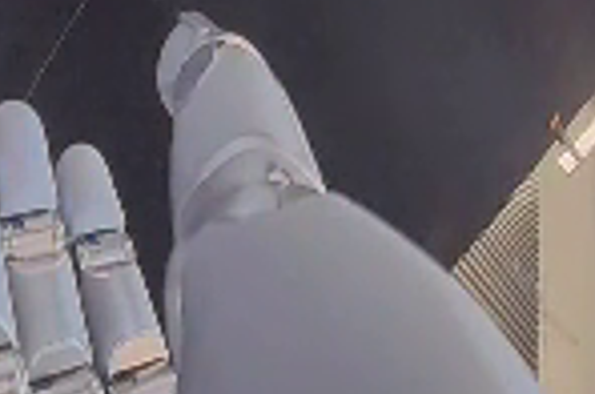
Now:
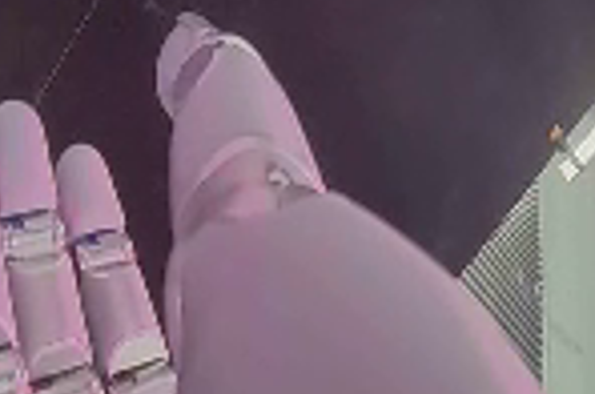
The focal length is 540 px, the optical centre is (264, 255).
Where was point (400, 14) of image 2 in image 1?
[400, 0]
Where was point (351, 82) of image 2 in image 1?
[351, 67]
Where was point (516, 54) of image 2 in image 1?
[516, 43]
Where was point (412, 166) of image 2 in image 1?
[410, 153]
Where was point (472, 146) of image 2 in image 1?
[471, 135]
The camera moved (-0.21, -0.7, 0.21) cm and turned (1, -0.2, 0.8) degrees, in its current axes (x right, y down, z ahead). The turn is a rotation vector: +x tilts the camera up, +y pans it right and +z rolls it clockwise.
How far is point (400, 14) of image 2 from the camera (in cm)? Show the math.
Same point in image 1: (400, 0)
Lens distortion: too large to triangulate
Depth by eye: about 102.8 cm
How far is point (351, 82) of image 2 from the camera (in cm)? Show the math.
Same point in image 1: (351, 67)
Lens distortion: too large to triangulate
Depth by eye: about 108.9 cm
